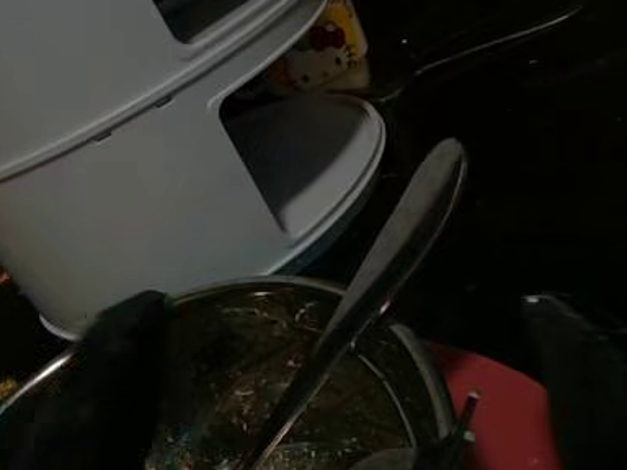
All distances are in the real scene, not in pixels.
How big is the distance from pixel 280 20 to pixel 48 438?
0.266 m

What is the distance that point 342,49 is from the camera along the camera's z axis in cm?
47.5

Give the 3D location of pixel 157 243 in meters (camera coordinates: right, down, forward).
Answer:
(-0.071, 0.004, 0.303)

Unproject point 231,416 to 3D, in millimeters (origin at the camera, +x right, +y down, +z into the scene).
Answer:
(-24, 52, 191)

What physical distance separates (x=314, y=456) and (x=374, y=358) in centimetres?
3.8

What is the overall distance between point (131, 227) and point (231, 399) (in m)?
0.129

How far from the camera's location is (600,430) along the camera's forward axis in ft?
0.273

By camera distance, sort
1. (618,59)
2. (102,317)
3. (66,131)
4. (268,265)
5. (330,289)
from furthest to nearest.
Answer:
(618,59)
(268,265)
(66,131)
(330,289)
(102,317)

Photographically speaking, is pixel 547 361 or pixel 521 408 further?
pixel 521 408

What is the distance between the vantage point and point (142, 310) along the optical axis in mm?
97

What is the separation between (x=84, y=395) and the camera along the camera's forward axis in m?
0.077

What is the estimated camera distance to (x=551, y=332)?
0.101 m

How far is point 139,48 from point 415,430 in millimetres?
202

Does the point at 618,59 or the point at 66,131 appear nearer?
the point at 66,131

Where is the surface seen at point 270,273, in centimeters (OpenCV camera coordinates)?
(-2.1, 1.8, 31.9)

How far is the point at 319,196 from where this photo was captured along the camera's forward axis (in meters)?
0.349

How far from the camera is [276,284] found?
19.1 cm

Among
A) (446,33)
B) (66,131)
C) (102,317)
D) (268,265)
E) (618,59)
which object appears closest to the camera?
(102,317)

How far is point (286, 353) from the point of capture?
188 mm

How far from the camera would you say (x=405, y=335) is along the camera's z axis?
0.466 ft

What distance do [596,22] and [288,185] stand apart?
0.741 ft

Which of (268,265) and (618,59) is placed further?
(618,59)

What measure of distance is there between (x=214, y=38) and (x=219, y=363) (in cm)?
14.9
